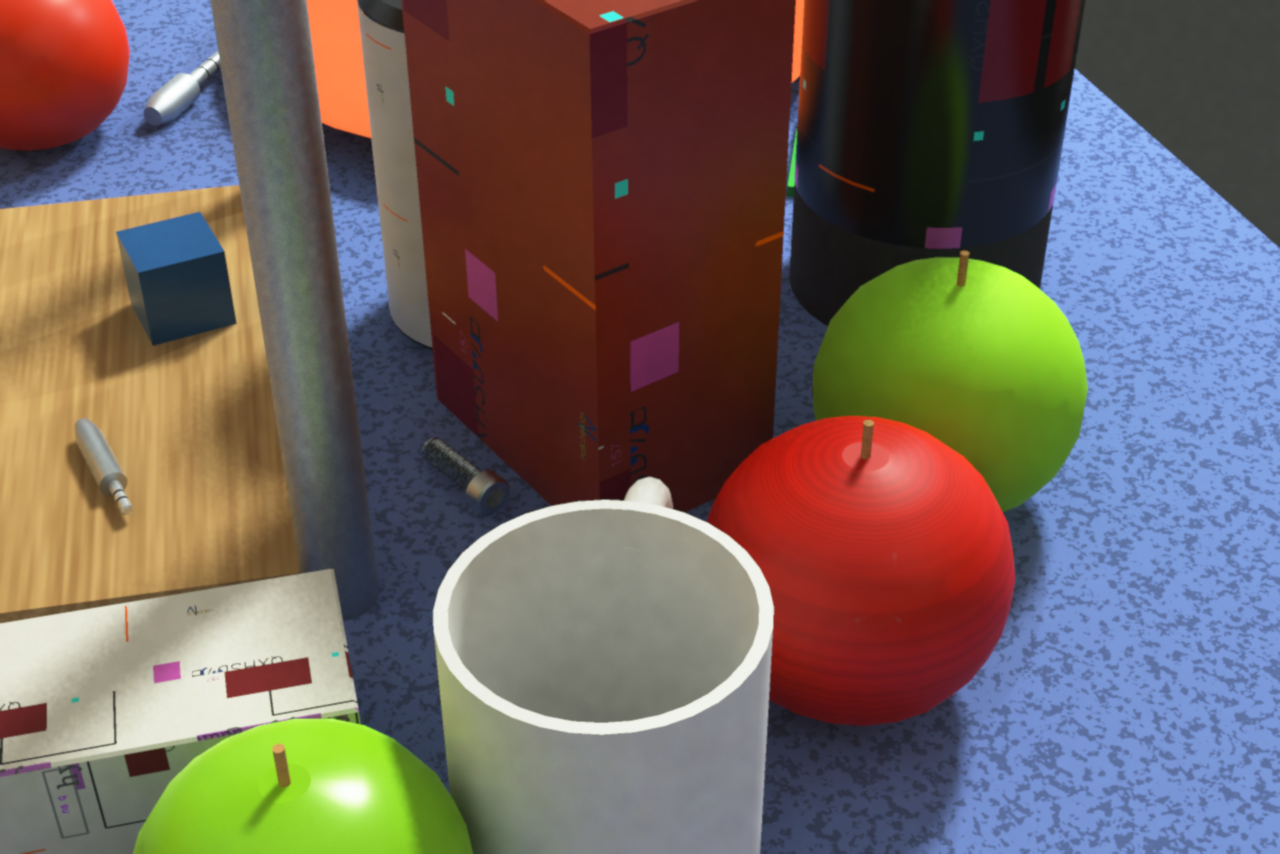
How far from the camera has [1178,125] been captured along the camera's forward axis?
2050 mm

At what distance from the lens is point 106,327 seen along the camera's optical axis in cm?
59.6

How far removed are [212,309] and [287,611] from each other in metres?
0.177

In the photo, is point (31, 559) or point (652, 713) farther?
point (31, 559)

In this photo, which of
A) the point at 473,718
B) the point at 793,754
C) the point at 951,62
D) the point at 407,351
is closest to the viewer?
the point at 473,718

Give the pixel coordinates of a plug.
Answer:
(179, 93)

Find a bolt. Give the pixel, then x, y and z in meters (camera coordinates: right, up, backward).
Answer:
(468, 477), at (-0.051, -0.015, -0.535)

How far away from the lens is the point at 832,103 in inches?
22.35

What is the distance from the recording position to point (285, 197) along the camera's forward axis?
1.372 feet

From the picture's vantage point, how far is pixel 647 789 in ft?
1.207

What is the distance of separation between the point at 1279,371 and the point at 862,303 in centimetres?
17.0

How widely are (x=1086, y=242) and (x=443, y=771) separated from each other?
331mm

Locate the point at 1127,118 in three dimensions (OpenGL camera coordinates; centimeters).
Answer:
(19.9, 12.6, -73.4)

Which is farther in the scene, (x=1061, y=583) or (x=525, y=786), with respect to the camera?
(x=1061, y=583)

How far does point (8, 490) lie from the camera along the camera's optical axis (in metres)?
0.529

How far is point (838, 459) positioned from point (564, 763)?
0.115m

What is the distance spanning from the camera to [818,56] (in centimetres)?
56.7

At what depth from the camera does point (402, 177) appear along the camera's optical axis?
56.2 cm

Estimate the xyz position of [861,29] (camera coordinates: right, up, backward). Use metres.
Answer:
(0.067, 0.120, -0.545)
